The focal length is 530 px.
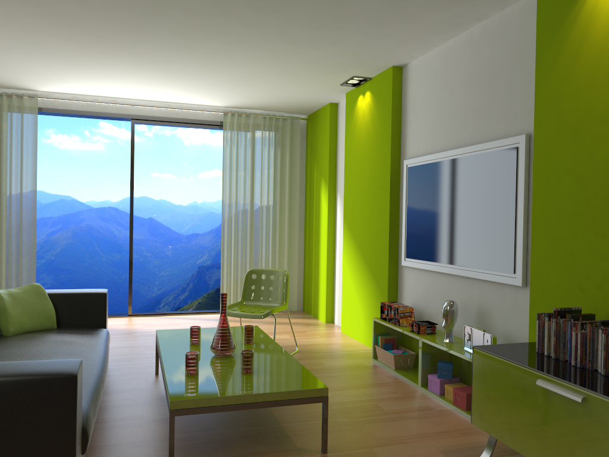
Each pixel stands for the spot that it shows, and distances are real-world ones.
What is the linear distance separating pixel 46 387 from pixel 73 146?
10992 millimetres

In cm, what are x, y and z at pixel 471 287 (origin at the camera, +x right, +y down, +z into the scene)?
(119, 42, 377)

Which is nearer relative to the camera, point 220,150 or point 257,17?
point 257,17

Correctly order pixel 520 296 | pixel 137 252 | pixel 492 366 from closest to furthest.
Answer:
1. pixel 492 366
2. pixel 520 296
3. pixel 137 252

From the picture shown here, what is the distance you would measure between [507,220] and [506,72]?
0.97 metres

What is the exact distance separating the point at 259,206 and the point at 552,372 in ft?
16.1

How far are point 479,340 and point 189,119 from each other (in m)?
4.65

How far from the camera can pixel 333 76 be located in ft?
16.9

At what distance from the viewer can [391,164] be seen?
4773mm

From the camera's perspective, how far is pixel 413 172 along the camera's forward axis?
4.53 meters

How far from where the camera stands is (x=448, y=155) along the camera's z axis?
4.01 metres

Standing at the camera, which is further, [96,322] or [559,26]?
[96,322]

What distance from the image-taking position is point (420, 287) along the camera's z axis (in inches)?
175

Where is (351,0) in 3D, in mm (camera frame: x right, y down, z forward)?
(299, -1459, 3375)

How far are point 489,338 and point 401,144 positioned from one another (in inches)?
83.7

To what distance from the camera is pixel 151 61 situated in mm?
4775

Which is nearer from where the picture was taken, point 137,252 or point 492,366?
point 492,366

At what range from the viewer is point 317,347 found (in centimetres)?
511

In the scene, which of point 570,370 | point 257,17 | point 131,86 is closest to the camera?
point 570,370

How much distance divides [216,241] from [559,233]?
1056 cm

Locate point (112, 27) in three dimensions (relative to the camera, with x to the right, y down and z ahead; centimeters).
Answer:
(-143, -150, 394)

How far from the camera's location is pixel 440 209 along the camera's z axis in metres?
4.10

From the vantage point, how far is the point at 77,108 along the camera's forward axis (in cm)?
626
